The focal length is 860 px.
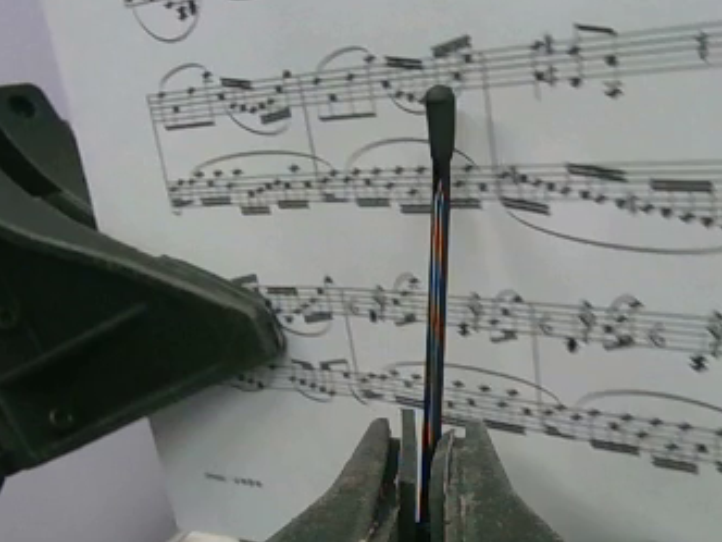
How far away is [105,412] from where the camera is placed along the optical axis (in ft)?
0.743

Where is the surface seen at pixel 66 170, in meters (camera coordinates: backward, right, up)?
(-0.249, -0.080, 0.027)

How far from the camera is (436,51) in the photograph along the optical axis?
15.4cm

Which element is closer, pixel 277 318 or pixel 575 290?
pixel 575 290

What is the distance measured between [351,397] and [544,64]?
3.51 inches

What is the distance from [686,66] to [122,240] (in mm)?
150

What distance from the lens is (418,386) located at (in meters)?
0.181

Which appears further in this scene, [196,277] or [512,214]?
[196,277]

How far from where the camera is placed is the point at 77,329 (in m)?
0.228

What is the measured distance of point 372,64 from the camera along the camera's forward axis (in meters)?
0.164

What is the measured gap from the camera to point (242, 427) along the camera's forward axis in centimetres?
22.2

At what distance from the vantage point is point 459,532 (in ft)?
0.295

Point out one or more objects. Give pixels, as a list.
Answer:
- wire page holder (433, 279)

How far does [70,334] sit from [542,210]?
0.444 feet

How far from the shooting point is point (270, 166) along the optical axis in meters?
0.189

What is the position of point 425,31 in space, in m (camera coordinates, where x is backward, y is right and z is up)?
(-0.154, 0.012, 0.042)

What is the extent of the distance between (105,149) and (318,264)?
6.8 centimetres

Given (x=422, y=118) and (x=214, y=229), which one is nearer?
(x=422, y=118)
